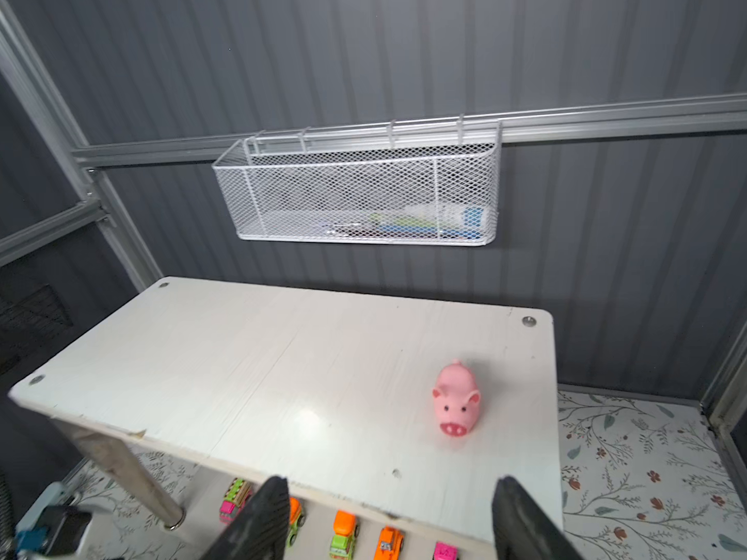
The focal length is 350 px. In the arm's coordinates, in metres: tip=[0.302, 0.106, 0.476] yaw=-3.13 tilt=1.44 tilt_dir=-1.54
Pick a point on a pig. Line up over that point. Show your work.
Pig: pixel (456, 390)
Going straight down, the gripper lands: below the image
Error right in the image ~ 0.034 m
Error up in the image ~ 0.111 m
Image right, in the arm's axes = (cos(yaw), sin(yaw)) = (cos(-3.13), sin(-3.13)) = (-1.000, -0.012)
Image up, in the arm's axes = (-sin(yaw), cos(yaw)) = (0.012, -1.000)
Move = error right * image right + error up * image up = 0.034 * (-1.000, -0.012) + 0.111 * (0.012, -1.000) = (-0.033, -0.111) m
Goal = tip + move = (0.302, 0.106) + (-0.033, -0.111) = (0.269, -0.005) m
Distance to move = sqrt((-0.033)**2 + (-0.111)**2) = 0.116 m
Lined up to begin with (within 0.02 m)? 0.116 >= 0.02, so no
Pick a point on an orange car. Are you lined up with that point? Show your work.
Orange car: pixel (390, 539)
Going straight down, the gripper lands: below the image
Error right in the image ~ -0.045 m
Error up in the image ~ 0.147 m
Image right, in the arm's axes = (cos(yaw), sin(yaw)) = (cos(-3.13), sin(-3.13)) = (-1.000, -0.012)
Image up, in the arm's axes = (-sin(yaw), cos(yaw)) = (0.012, -1.000)
Move = error right * image right + error up * image up = -0.045 * (-1.000, -0.012) + 0.147 * (0.012, -1.000) = (0.047, -0.146) m
Goal = tip + move = (0.302, 0.106) + (0.047, -0.146) = (0.349, -0.040) m
Distance to move = sqrt(0.047**2 + (-0.146)**2) = 0.153 m
Lined up (within 0.02 m)? 0.153 >= 0.02, so no
